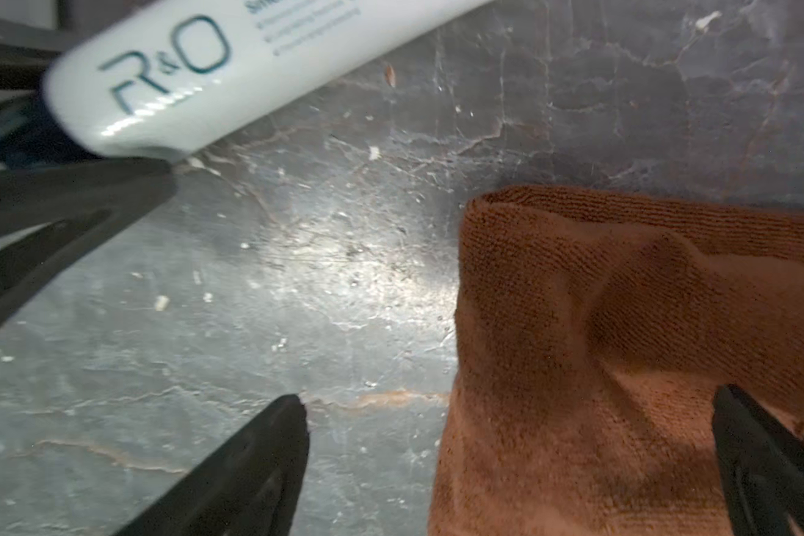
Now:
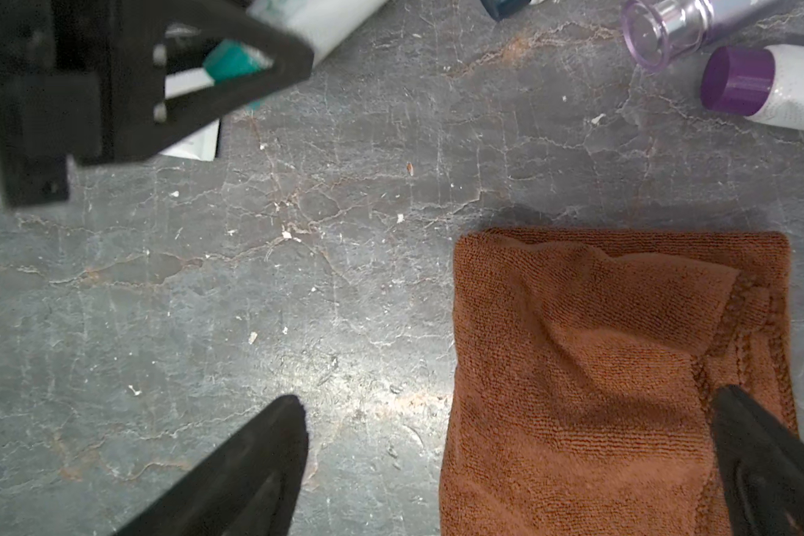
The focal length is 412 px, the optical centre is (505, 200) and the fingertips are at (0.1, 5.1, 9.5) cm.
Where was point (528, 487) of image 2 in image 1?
out of view
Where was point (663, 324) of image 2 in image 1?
[801, 393]
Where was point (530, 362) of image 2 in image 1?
[576, 417]
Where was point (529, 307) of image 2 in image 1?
[577, 327]
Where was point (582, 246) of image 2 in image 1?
[663, 233]
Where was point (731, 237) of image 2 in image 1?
out of view
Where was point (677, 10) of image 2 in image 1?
out of view
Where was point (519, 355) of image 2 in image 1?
[561, 409]
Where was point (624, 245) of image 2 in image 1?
[723, 234]
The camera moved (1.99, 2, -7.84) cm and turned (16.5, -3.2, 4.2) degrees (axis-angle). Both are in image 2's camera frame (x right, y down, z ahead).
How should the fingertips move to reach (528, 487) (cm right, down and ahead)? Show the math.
Match in image 1: out of view, so can't triangulate
Depth by eye ~ 16.7 cm
Right of the camera ~ 0.9 cm
Down from the camera ~ 10.9 cm
Offset = (right, down, depth) - fingertips = (0.9, 10.9, 16.7) - (0.1, 5.1, 9.5) = (0.8, 5.8, 7.2) cm
Between the fingers? no
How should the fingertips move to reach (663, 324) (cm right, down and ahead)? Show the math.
Match in image 1: (801, 393)
Lens distortion: small
With the camera's turn undone = (801, 393) rotated by (-16.5, 3.2, -4.2) degrees = (927, 550)
Parallax in x = 927 - 663 = 264 px
Pixels from centre = 927 - 505 = 422 px
Depth = (focal length * move right - pixels from centre * move ahead) / parallax = (412 * 1.99 - 422 * (-7.84)) / 264 = (819.88 - (-3308.48)) / 264 = 4128.36 / 264 = 15.6 cm
Right of the camera ~ 6.0 cm
Down from the camera ~ 4.4 cm
Offset = (right, down, depth) - fingertips = (6.0, 4.4, 15.6) - (0.1, 5.1, 9.5) = (5.9, -0.7, 6.1) cm
Between the fingers? no
